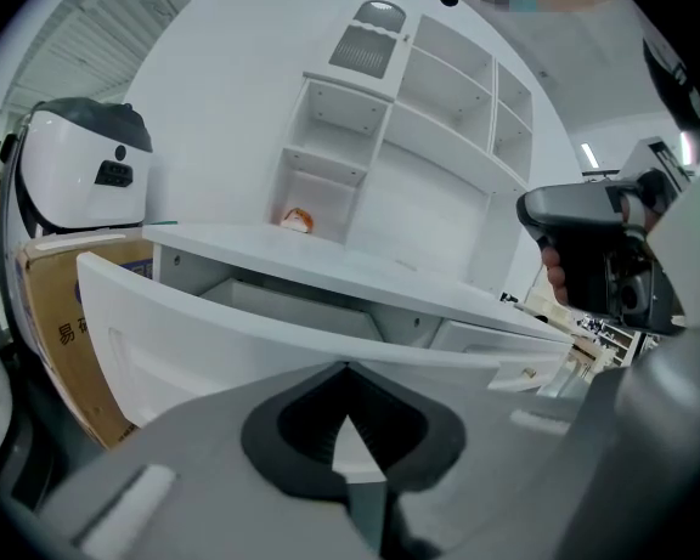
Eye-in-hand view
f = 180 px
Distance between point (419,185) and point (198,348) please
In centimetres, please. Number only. 88.6
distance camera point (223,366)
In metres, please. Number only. 0.105
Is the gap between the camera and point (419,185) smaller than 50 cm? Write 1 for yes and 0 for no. 0
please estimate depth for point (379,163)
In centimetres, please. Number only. 68.1
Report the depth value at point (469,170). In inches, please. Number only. 25.4
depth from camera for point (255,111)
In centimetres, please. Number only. 53.0
